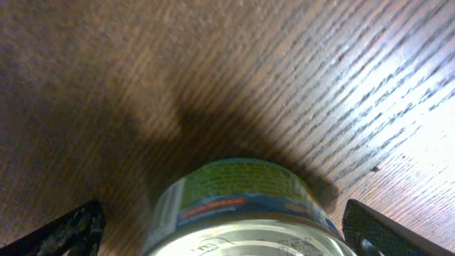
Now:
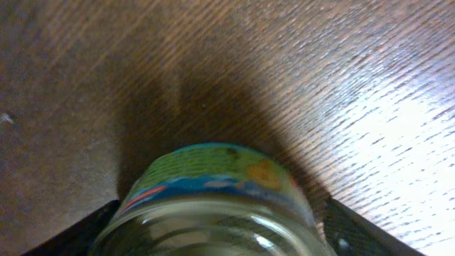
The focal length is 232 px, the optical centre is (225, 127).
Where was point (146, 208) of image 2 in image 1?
moved
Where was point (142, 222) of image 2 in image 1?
moved
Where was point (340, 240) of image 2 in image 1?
on the gripper
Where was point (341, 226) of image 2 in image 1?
on the gripper
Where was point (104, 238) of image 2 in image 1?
on the gripper
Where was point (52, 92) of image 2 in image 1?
out of view
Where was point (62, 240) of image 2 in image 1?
on the gripper
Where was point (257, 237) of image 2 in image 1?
out of view
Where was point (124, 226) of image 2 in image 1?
on the gripper
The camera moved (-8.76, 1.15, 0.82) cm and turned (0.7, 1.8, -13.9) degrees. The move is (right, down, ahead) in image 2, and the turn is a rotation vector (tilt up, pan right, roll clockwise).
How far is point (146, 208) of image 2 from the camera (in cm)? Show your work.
Same point in image 1: it moved, so can't triangulate
Depth ≈ 6.5 cm
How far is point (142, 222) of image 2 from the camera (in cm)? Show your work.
Same point in image 1: it moved, so can't triangulate
Depth ≈ 6.6 cm
